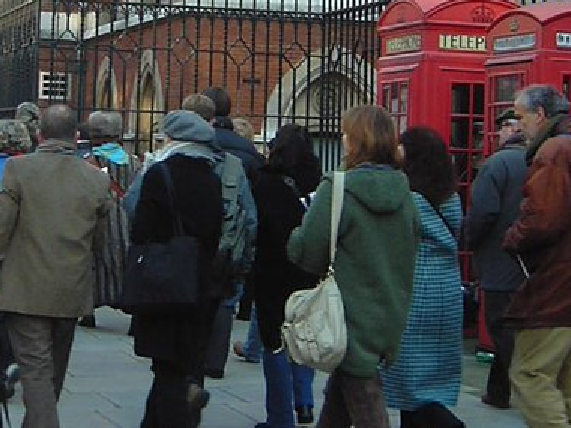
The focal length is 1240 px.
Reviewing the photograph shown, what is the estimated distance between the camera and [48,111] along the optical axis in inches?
247

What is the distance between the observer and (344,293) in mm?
5487

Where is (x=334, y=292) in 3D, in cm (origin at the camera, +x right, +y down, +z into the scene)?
(21, 34, 543)

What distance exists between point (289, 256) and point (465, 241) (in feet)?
10.4

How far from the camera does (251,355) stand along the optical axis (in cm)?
999

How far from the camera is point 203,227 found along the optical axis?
240 inches

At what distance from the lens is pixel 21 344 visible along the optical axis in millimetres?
6069

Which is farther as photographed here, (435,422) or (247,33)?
(247,33)

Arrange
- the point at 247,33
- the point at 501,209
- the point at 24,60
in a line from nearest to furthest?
the point at 501,209, the point at 24,60, the point at 247,33

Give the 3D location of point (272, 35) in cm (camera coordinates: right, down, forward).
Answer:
(-20, -277, 1925)

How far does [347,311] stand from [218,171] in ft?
4.95

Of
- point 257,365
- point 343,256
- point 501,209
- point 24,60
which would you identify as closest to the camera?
point 343,256

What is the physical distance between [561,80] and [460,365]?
356 centimetres

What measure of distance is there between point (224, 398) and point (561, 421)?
3.27 metres

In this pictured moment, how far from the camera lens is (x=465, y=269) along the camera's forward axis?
35.7 feet

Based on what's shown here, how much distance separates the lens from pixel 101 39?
23191 mm

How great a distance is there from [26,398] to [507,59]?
16.4 feet

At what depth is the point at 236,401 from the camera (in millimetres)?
8413

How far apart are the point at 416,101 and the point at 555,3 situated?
1466 millimetres

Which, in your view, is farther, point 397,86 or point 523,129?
point 397,86

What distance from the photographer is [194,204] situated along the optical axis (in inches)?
239

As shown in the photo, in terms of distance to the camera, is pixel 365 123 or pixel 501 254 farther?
pixel 501 254

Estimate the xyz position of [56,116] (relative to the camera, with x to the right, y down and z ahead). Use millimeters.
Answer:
(-1156, -493, 6217)
